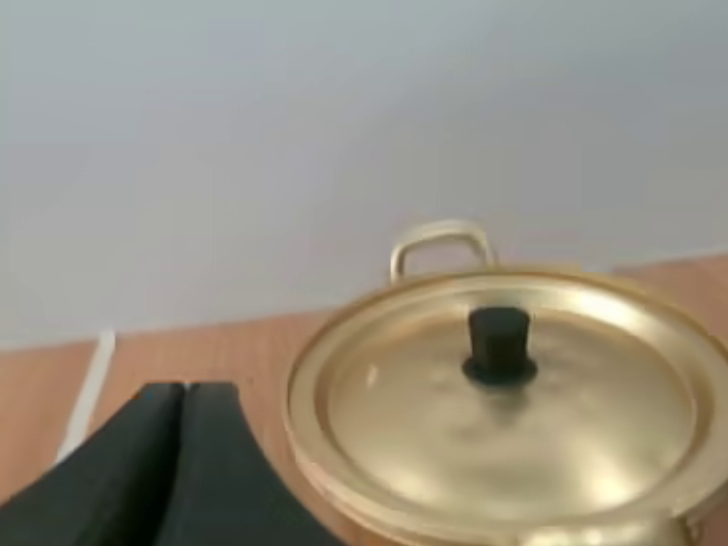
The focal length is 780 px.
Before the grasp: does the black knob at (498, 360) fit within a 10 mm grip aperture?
No
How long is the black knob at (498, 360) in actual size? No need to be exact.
29 mm
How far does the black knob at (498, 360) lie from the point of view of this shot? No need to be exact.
287 mm
